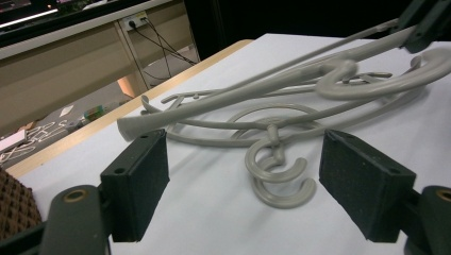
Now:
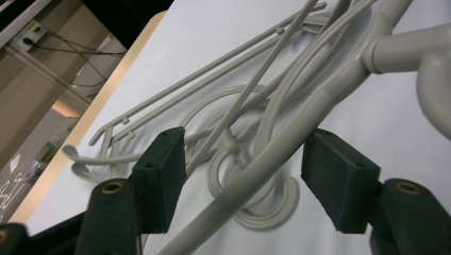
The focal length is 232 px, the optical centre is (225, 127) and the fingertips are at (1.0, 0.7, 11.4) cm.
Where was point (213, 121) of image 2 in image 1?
[265, 121]
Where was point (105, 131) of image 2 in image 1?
[177, 97]
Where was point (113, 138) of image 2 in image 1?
[181, 104]
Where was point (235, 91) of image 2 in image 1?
[291, 107]
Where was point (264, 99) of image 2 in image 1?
[312, 120]
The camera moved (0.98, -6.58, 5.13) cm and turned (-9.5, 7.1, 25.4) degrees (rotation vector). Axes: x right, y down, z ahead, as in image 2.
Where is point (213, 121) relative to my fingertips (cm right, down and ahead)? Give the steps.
In image 1: (265, 121)
Lens distortion: small
With the camera's turn undone = (265, 121) rotated by (9.5, -7.1, -25.4) degrees = (222, 73)
Disparity in y = 73 − 121 = -48 px
Pixels from centre = 73 − 127 = -54 px
Depth = (focal length × move down − pixels from centre × move ahead) ÷ disparity = (232 × (-6.58) − (-54) × 5.13) ÷ (-48) = (-1526.56 − (-277.02)) ÷ (-48) = -1249.54 ÷ (-48) = 26.0 cm
Right of the camera = (x − centre x) × depth ÷ focal length = (213 − 225) × 26.0 ÷ 232 = -1.3 cm
Down from the camera = (y − centre y) × depth ÷ focal length = (121 − 127) × 26.0 ÷ 232 = -0.7 cm
Offset = (right, down, depth) − fingertips = (-1.3, -0.7, 26.0) − (1.0, 0.7, 11.4) = (-2.3, -1.4, 14.6) cm
Between the fingers? no
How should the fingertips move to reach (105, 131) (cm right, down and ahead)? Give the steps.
In image 1: (177, 97)
Lens distortion: small
With the camera's turn undone = (177, 97) rotated by (9.5, -7.1, -25.4) degrees = (127, 88)
Disparity in y = 88 − 131 = -43 px
Pixels from centre = 88 − 127 = -39 px
Depth = (focal length × move down − pixels from centre × move ahead) ÷ disparity = (232 × (-6.58) − (-39) × 5.13) ÷ (-43) = (-1526.56 − (-200.07)) ÷ (-43) = -1326.49 ÷ (-43) = 30.8 cm
Right of the camera = (x − centre x) × depth ÷ focal length = (105 − 225) × 30.8 ÷ 232 = -15.9 cm
Down from the camera = (y − centre y) × depth ÷ focal length = (131 − 127) × 30.8 ÷ 232 = 0.5 cm
Offset = (right, down, depth) − fingertips = (-15.9, 0.5, 30.8) − (1.0, 0.7, 11.4) = (-16.9, -0.2, 19.4) cm
Between the fingers? no
